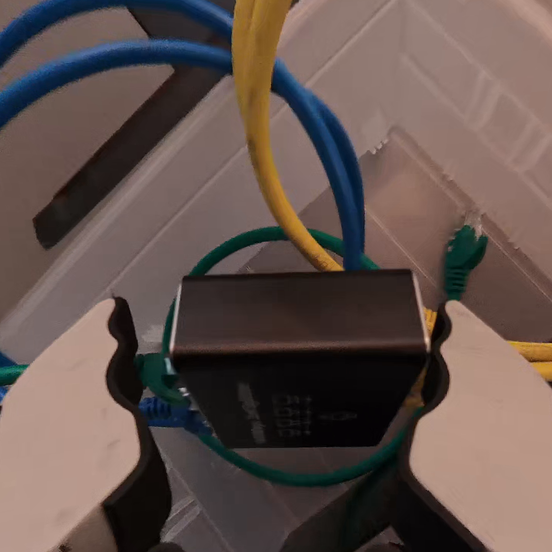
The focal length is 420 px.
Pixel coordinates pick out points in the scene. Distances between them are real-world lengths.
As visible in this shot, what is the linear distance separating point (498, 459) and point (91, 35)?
32.6cm

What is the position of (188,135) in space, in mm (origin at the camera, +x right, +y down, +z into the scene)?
(-28, -44, 145)

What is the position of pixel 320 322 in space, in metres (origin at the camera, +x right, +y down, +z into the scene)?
(0.011, 0.012, 0.103)

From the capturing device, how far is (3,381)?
12.9 cm

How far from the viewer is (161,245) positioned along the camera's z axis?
17.9 cm

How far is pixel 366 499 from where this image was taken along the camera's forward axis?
17.3 cm

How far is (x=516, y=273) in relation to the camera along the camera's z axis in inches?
8.02

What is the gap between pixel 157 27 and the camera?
10.97 inches

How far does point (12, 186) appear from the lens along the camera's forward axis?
11.76 inches

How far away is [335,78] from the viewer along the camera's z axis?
17.0 cm

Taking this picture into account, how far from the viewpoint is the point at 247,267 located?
0.800 feet

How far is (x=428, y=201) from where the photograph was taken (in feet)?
0.72

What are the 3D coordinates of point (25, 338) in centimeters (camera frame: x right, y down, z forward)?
(-9.8, 2.6, 16.6)
